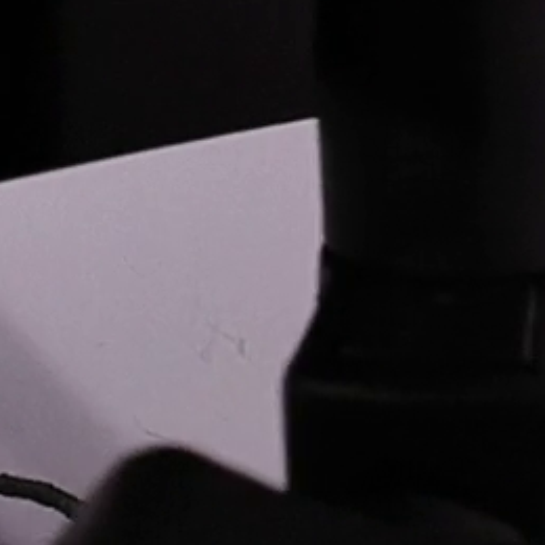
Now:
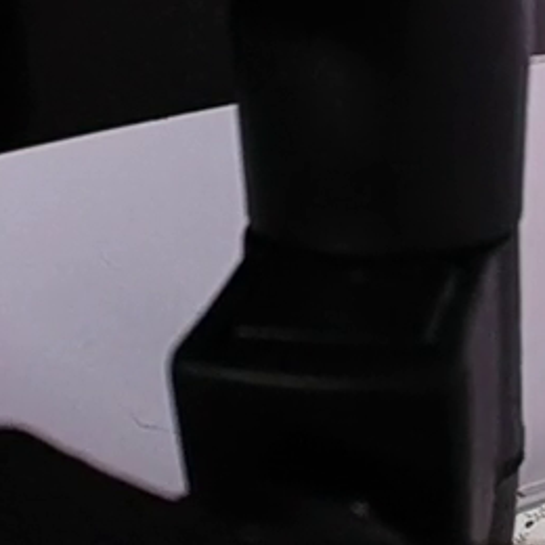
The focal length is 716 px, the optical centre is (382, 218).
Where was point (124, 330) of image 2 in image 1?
[140, 335]
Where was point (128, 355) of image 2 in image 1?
[141, 360]
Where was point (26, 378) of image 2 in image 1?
[36, 371]
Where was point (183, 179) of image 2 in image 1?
[215, 193]
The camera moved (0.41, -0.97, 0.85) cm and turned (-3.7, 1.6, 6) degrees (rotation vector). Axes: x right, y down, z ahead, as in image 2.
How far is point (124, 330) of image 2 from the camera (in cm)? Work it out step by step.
In image 1: (140, 335)
Lens distortion: too large to triangulate
Depth ≈ 52.2 cm
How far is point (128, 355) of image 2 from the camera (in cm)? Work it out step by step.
In image 1: (141, 360)
Lens distortion: too large to triangulate
Depth ≈ 52.8 cm
